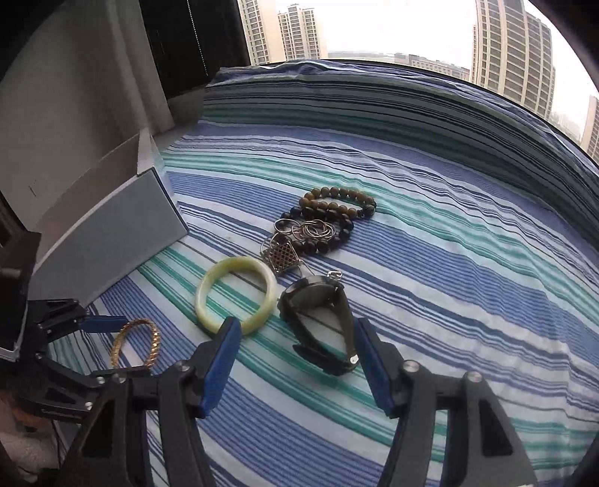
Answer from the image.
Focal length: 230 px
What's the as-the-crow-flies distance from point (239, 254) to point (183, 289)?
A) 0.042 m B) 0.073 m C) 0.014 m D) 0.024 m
B
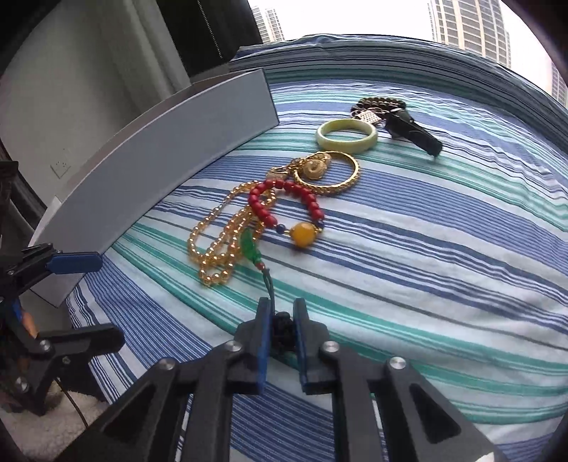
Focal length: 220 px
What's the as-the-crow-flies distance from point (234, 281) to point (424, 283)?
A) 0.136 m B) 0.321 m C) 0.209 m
A
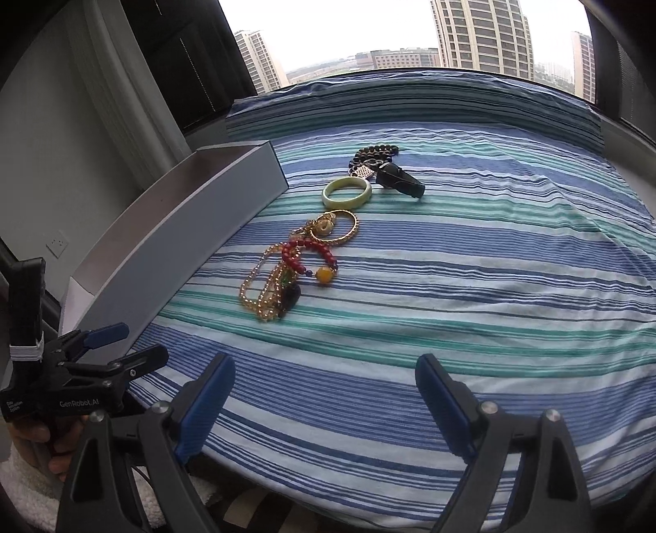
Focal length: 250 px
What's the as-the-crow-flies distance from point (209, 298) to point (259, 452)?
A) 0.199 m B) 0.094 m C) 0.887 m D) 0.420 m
A
